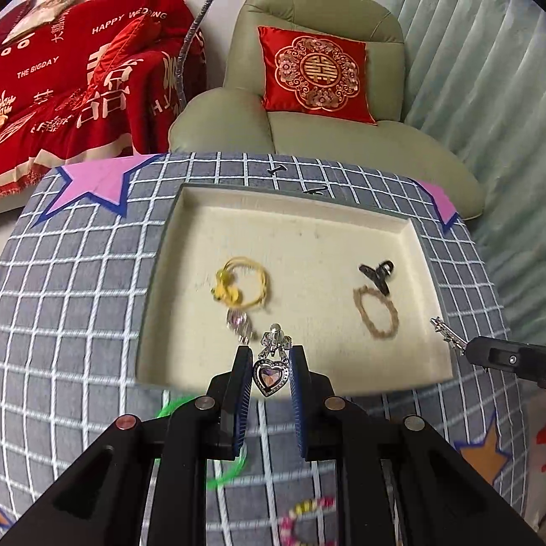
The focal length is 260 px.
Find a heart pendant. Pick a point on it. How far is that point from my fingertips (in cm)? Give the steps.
Where the fingertips would meet: pixel (271, 354), depth ≈ 13.1 cm
Heart pendant: pixel (271, 374), depth ≈ 12.5 cm
Forward = object depth − fingertip depth = 12.5 − 13.1 = -0.6 cm
Right of the fingertips ≈ 0.0 cm
Down from the fingertips ≈ 0.9 cm
Distance = √(forward² + right² + down²) = √((-0.6)² + 0.0² + 0.9²) = 1.1 cm
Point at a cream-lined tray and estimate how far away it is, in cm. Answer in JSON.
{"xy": [311, 245], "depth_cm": 28.2}
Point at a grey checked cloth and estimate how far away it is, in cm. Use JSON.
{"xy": [61, 313], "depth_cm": 19.6}
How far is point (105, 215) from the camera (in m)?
0.260
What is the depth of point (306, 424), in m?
0.073
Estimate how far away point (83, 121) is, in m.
0.481
